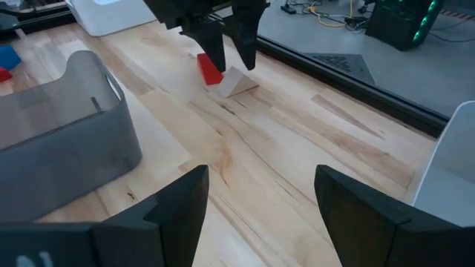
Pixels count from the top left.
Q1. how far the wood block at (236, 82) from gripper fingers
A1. ~10.2 inches.

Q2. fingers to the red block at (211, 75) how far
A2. ~11.6 inches.

